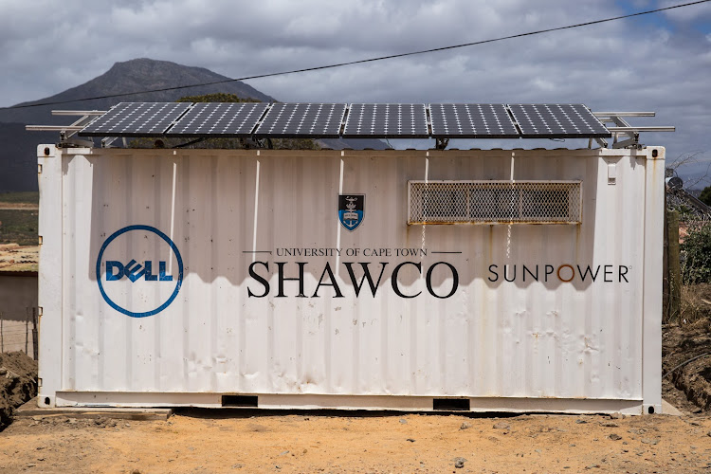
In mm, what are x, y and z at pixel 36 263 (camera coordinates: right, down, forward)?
(-13611, 1112, 28594)

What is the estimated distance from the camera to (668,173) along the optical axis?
11539 mm

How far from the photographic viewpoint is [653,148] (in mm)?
6703

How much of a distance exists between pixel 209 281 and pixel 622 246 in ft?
13.8

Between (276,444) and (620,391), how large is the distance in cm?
351

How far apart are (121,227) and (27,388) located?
7.79ft

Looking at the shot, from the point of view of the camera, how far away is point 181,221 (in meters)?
6.89

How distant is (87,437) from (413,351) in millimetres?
3235

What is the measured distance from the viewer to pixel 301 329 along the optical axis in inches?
272

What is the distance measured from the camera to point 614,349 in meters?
6.81

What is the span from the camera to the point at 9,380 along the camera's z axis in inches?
290

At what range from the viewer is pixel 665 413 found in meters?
6.93

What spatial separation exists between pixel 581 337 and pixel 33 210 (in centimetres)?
6455

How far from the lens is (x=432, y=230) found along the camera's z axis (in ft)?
22.4

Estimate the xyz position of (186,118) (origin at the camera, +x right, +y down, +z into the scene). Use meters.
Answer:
(-1.79, -1.25, 7.07)

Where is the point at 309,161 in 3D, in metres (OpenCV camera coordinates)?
(-0.47, -0.77, 6.86)

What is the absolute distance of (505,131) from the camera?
21.1 ft

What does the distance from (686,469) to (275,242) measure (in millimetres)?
4192
